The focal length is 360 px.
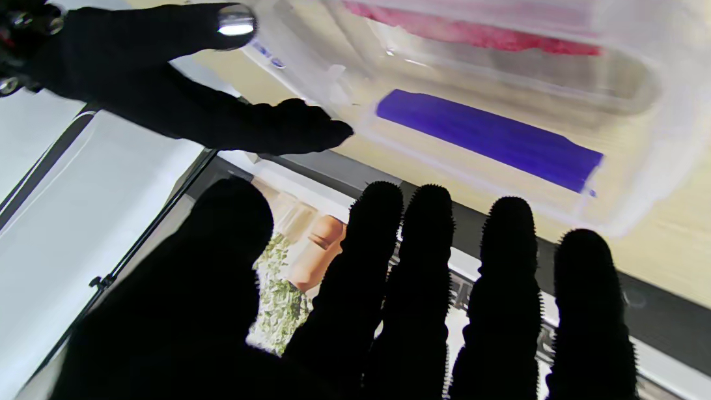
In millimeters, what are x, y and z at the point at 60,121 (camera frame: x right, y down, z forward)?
(-800, -213, 981)

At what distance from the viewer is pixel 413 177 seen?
0.482m

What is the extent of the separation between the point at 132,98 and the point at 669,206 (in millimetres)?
339

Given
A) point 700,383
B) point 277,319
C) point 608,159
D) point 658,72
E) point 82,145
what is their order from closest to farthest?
point 658,72
point 608,159
point 700,383
point 277,319
point 82,145

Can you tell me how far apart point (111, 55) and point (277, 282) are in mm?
626

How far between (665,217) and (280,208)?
2.564 feet

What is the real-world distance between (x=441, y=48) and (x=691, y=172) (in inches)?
6.24

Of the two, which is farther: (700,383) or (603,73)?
(700,383)

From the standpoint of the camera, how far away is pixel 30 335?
43.22 inches

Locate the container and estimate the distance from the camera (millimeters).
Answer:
[528, 77], 193 millimeters

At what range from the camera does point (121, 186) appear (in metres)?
1.150

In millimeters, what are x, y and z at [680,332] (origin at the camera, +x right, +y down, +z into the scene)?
(364, 149, 382)

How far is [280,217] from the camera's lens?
0.883 metres

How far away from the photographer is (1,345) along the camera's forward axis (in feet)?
3.440

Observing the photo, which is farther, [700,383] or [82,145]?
[82,145]

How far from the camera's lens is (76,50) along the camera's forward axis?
179 millimetres

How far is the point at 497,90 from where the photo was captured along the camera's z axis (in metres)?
0.220

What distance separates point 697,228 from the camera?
23.3 centimetres
